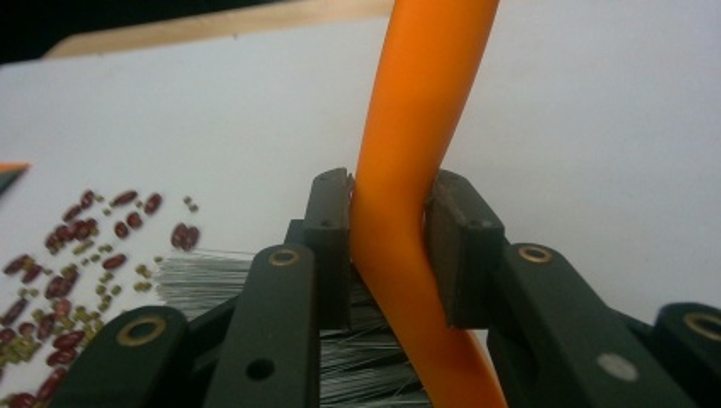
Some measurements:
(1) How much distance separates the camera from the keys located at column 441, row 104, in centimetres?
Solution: Not in this picture.
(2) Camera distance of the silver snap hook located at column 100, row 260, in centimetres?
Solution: Silver snap hook not found.
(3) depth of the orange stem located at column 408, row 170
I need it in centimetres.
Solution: 8.9 centimetres.
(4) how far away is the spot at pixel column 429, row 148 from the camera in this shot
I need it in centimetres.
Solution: 8.7 centimetres.
